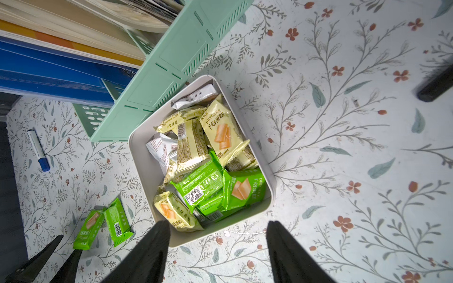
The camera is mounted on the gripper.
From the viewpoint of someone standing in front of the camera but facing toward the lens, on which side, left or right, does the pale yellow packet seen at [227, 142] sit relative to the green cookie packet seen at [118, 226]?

left

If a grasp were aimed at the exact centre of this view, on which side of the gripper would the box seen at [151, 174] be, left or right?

left

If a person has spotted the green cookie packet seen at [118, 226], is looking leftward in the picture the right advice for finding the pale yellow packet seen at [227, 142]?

no

